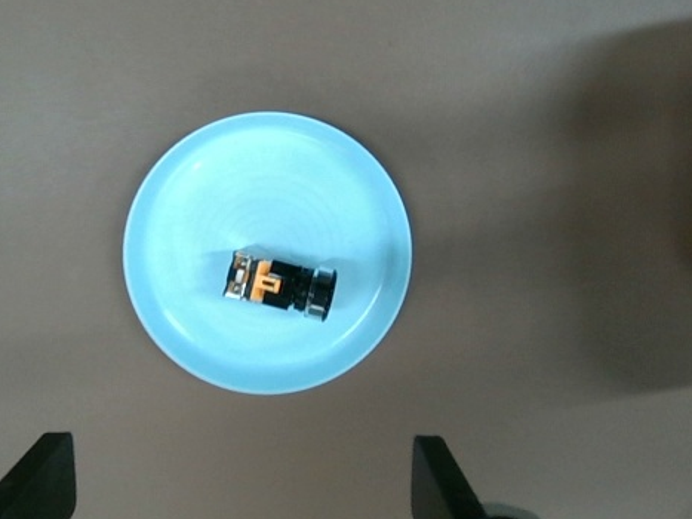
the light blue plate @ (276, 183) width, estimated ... 7.3in.
